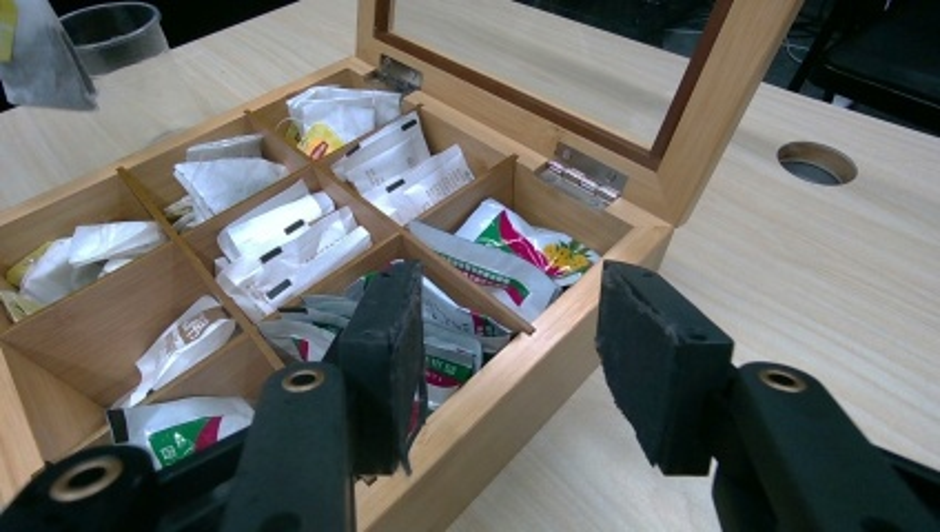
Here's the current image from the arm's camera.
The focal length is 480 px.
If you measured the hinge at pixel (575, 171) with a tape, what would you get along its longest side? Round it.
Answer:
4 cm
Width across the hinge at pixel (575, 171), please. Round it.
Answer:
2 cm
